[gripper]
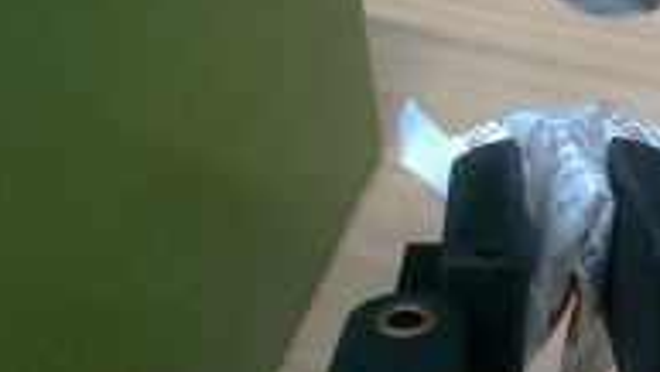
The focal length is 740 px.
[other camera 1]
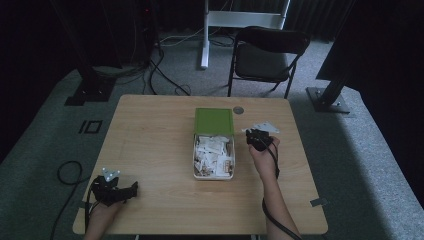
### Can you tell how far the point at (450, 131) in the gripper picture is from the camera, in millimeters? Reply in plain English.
The estimated depth of the point at (450, 131) in the gripper picture from the camera is 238 mm.

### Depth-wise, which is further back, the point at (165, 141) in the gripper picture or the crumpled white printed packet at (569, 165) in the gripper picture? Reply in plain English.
Between the point at (165, 141) in the gripper picture and the crumpled white printed packet at (569, 165) in the gripper picture, the object deeper in the scene is the point at (165, 141) in the gripper picture.

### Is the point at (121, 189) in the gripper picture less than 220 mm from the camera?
yes

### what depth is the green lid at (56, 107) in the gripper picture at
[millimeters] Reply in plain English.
The depth of the green lid at (56, 107) in the gripper picture is 108 mm.

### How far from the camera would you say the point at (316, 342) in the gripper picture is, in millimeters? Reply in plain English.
The camera sees the point at (316, 342) in the gripper picture at a depth of 196 mm.

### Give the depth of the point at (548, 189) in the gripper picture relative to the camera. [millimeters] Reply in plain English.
As far as I can tell, the point at (548, 189) in the gripper picture is 104 mm from the camera.

